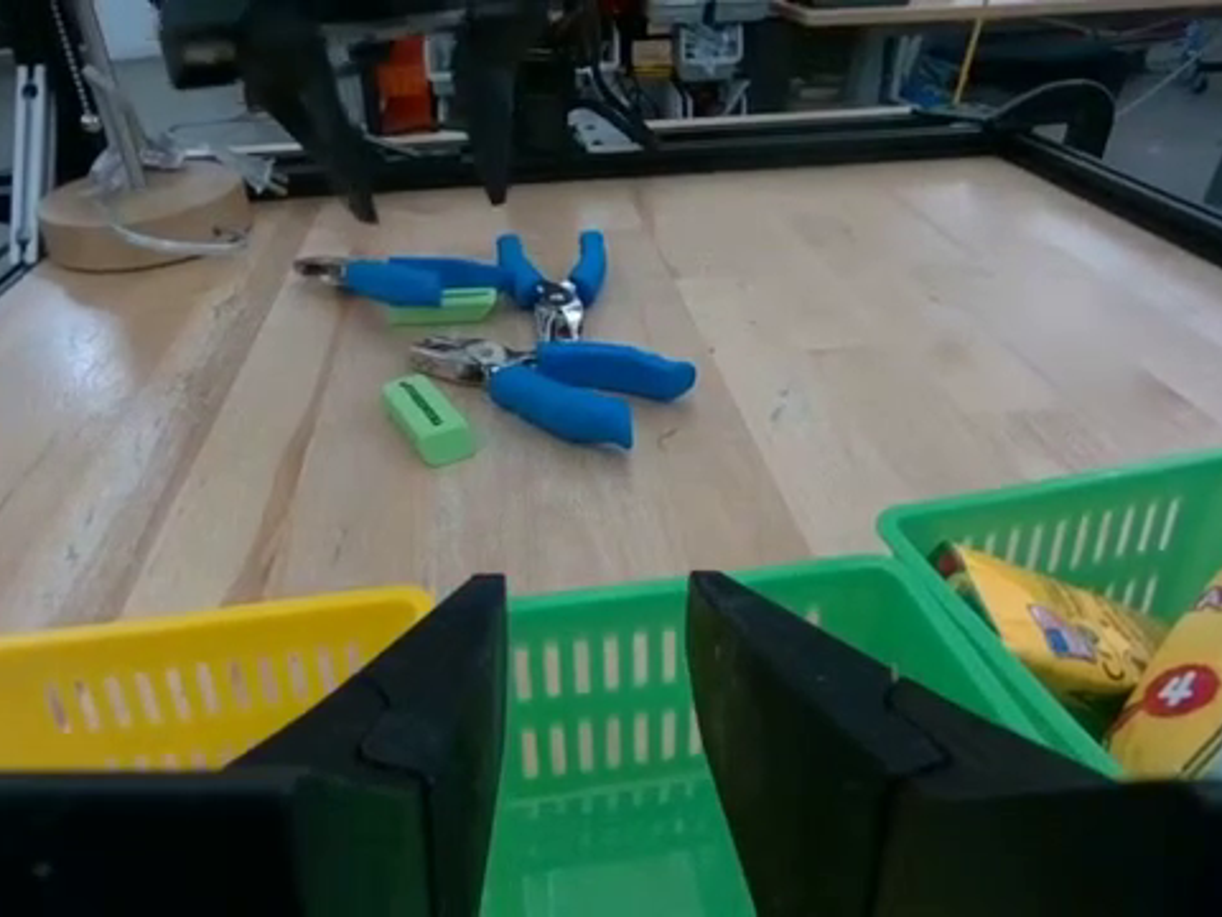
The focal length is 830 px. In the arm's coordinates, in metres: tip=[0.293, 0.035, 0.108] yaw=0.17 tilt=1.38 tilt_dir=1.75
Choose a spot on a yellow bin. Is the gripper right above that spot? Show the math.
Yellow bin: at (136, 696)
Going straight down, the gripper lands: below the picture
Error right in the picture ~ -0.105 m
Error up in the picture ~ 0.051 m
Picture right, in the arm's axes = (cos(yaw), sin(yaw)) = (cos(0.17), sin(0.17)) = (0.986, 0.169)
Picture up, in the arm's axes = (-sin(yaw), cos(yaw)) = (-0.169, 0.986)
Move = error right * picture right + error up * picture up = -0.105 * (0.986, 0.169) + 0.051 * (-0.169, 0.986) = (-0.112, 0.033) m
New position = tip + move = (0.293, 0.035) + (-0.112, 0.033) = (0.181, 0.068) m
Distance to move = sqrt((-0.112)**2 + 0.033**2) = 0.117 m
Lined up (within 0.02 m)? 0.117 >= 0.02, so no
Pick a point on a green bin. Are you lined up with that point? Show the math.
Green bin: at (1131, 531)
Going straight down, the gripper lands: below the picture
Error right in the picture ~ 0.150 m
Error up in the picture ~ 0.095 m
Picture right, in the arm's axes = (cos(yaw), sin(yaw)) = (cos(0.17), sin(0.17)) = (0.986, 0.169)
Picture up, in the arm's axes = (-sin(yaw), cos(yaw)) = (-0.169, 0.986)
Move = error right * picture right + error up * picture up = 0.150 * (0.986, 0.169) + 0.095 * (-0.169, 0.986) = (0.132, 0.119) m
New position = tip + move = (0.293, 0.035) + (0.132, 0.119) = (0.425, 0.154) m
Distance to move = sqrt(0.132**2 + 0.119**2) = 0.178 m
Lined up (within 0.02 m)? 0.178 >= 0.02, so no
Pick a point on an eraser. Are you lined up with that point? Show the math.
Eraser: at (423, 416)
Going straight down, the gripper lands: below the picture
Error right in the picture ~ -0.056 m
Error up in the picture ~ 0.224 m
Picture right, in the arm's axes = (cos(yaw), sin(yaw)) = (cos(0.17), sin(0.17)) = (0.986, 0.169)
Picture up, in the arm's axes = (-sin(yaw), cos(yaw)) = (-0.169, 0.986)
Move = error right * picture right + error up * picture up = -0.056 * (0.986, 0.169) + 0.224 * (-0.169, 0.986) = (-0.093, 0.211) m
New position = tip + move = (0.293, 0.035) + (-0.093, 0.211) = (0.200, 0.246) m
Distance to move = sqrt((-0.093)**2 + 0.211**2) = 0.231 m
Lined up (within 0.02 m)? 0.231 >= 0.02, so no
